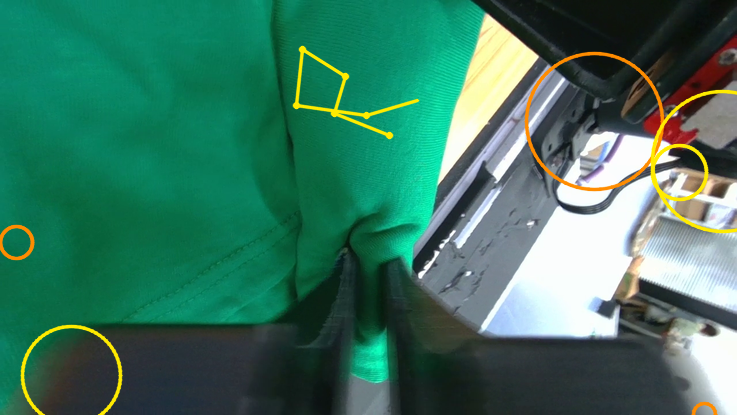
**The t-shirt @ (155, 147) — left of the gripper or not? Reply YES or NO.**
YES

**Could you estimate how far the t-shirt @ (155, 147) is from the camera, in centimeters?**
11.0 cm

